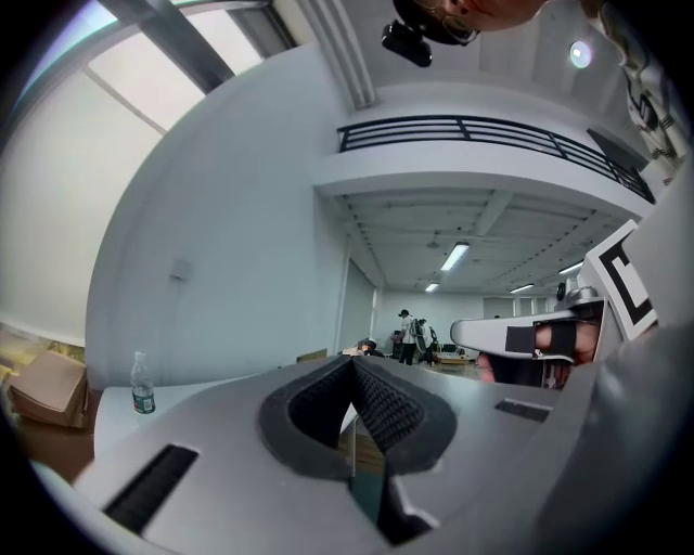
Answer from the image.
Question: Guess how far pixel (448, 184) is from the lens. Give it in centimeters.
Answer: 120.8 cm.

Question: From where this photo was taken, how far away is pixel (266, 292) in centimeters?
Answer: 104.1 cm.

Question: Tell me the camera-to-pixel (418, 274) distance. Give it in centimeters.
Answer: 473.0 cm.

